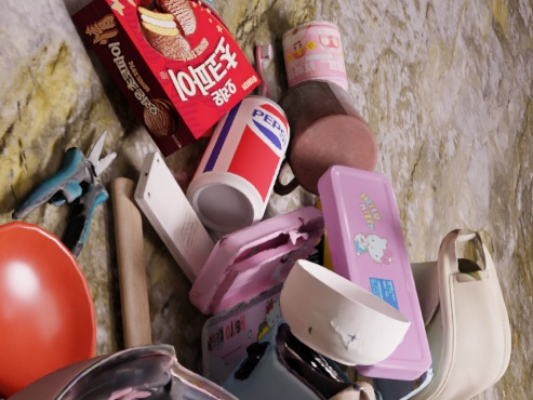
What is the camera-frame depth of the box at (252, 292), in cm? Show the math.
Edge pixels: (321, 213), (202, 374)
True size across the line of sight ≈ 18.4 cm
Size in the image = √((321 − 202)² + (374 − 213)²) = 200 px
Focal length ≈ 990 px
Distance from the camera = focal length × true size ÷ size in the image = 990 × 18.4 ÷ 200 = 91.1 cm
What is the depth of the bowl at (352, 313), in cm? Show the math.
Edge pixels: (282, 285), (398, 347)
True size across the line of sight ≈ 10.4 cm
Size in the image = √((398 − 282)² + (347 − 285)²) = 132 px
Distance from the camera = focal length × true size ÷ size in the image = 990 × 10.4 ÷ 132 = 78.0 cm
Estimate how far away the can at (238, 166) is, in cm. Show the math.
Edge pixels: (272, 100), (211, 232)
True size across the line of sight ≈ 13.4 cm
Size in the image = √((272 − 211)² + (232 − 100)²) = 145 px
Distance from the camera = focal length × true size ÷ size in the image = 990 × 13.4 ÷ 145 = 91.5 cm
